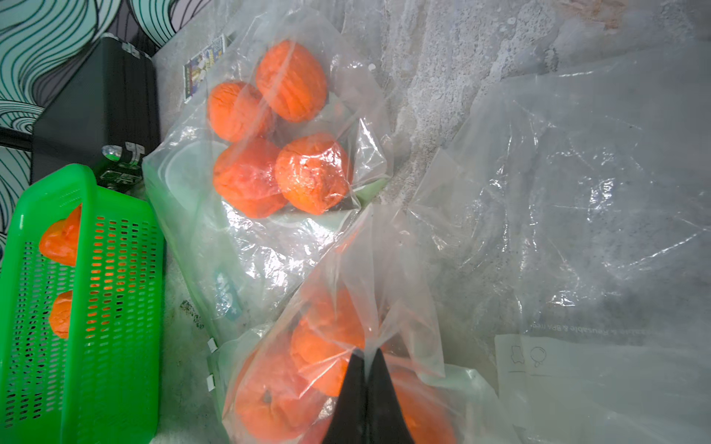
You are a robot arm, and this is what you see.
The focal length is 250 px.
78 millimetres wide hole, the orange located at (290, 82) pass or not yes
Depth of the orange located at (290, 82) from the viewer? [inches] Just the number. 8.6
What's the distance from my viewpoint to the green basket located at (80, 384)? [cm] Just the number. 26.2
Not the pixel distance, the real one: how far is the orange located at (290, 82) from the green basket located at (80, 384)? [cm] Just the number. 36.2
